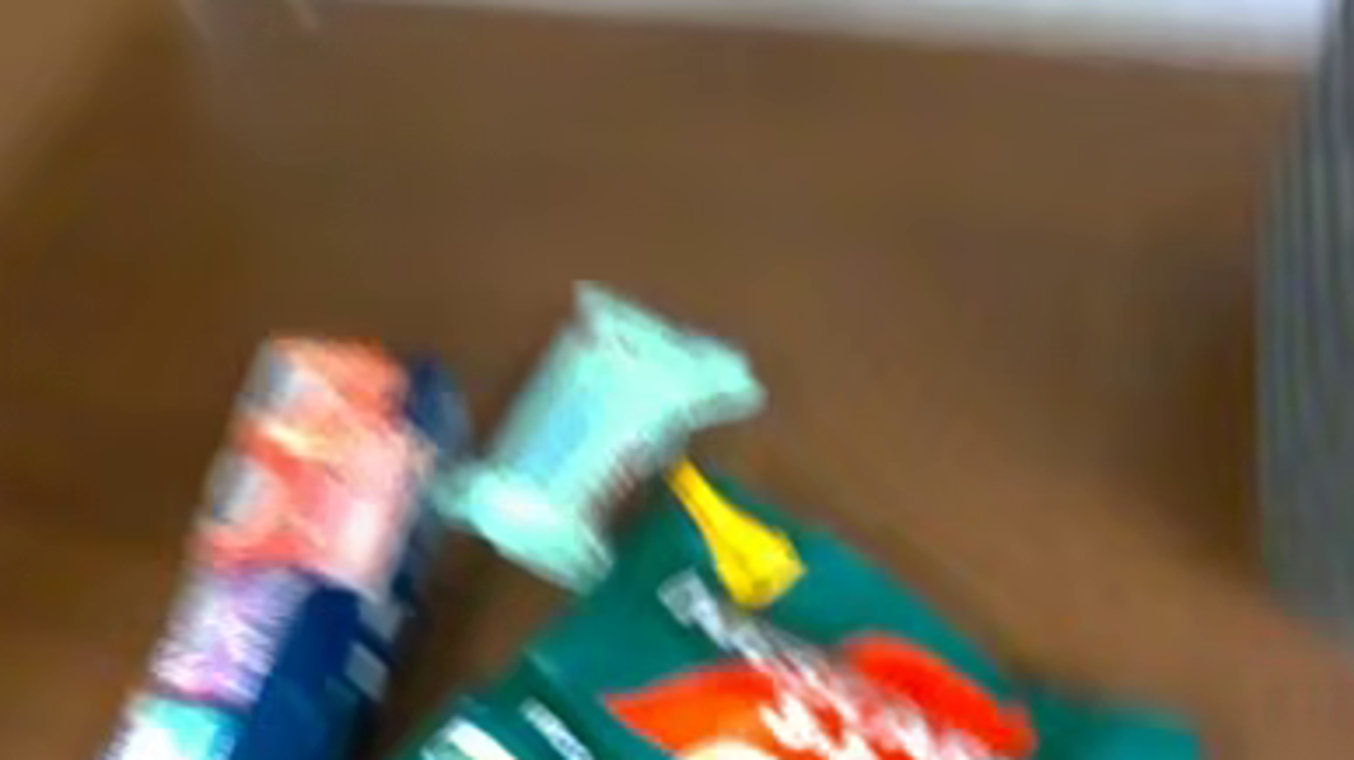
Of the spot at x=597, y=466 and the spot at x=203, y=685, the spot at x=203, y=685 is higher.
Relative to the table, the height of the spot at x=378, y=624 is 37 millimeters.
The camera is 399 millimeters above the table.
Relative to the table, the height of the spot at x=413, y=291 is 0 millimeters.
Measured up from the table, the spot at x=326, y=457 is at 55 millimeters.
